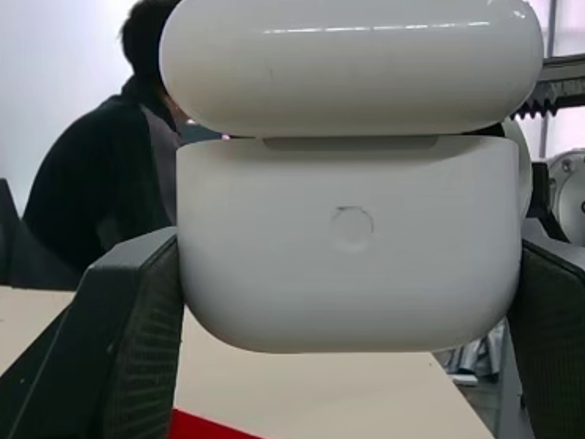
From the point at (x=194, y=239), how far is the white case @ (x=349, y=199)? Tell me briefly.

Around 2.3 cm.

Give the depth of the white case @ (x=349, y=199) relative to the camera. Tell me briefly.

Somewhere near 8.6 cm.

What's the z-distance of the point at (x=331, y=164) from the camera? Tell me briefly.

8.7 cm.

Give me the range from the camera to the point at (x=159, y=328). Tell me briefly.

Roughly 8.1 cm.

